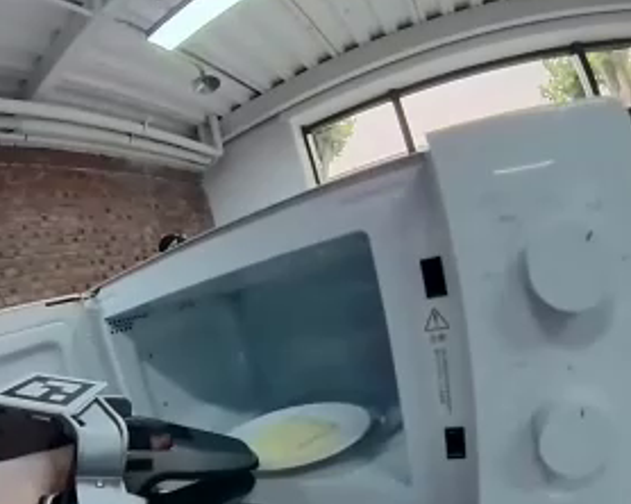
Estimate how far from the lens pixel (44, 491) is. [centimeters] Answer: 10.9 centimeters
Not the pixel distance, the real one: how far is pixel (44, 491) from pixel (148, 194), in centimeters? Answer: 290.2 centimeters
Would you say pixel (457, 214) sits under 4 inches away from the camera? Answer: nope
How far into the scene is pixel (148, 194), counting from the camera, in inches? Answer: 105.6 inches
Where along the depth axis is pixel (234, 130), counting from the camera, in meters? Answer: 3.209 meters
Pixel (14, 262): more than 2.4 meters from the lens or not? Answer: nope
